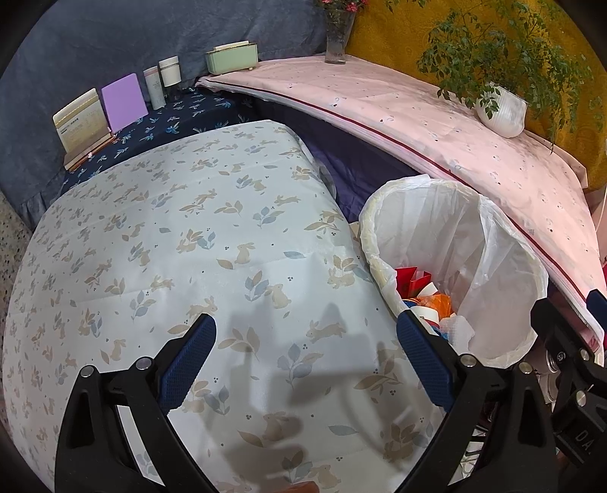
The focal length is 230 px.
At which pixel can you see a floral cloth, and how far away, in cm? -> column 171, row 247, 22.8 cm
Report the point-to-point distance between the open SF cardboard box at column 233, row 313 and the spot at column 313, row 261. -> I can't see the open SF cardboard box here.
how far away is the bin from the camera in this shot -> 24.7 cm.
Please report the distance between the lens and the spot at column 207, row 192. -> 28.2 cm.
